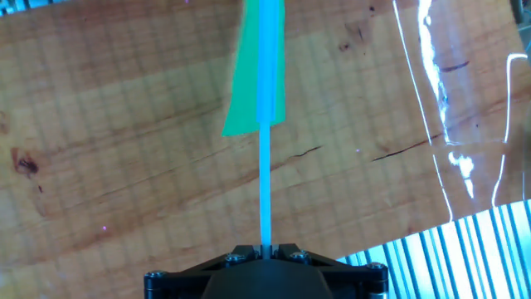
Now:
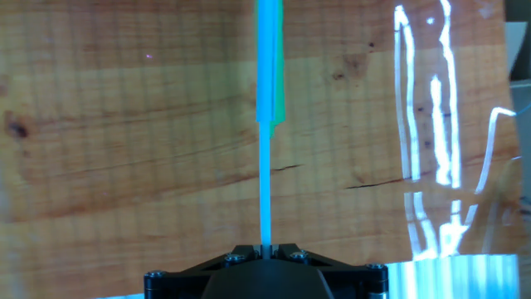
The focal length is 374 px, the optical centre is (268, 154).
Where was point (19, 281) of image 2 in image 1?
out of view
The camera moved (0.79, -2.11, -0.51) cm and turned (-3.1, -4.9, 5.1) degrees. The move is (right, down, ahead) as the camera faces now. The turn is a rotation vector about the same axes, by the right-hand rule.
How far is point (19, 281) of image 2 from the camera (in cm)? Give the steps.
Same point in image 1: out of view, so can't triangulate
Estimated depth ~ 73.1 cm
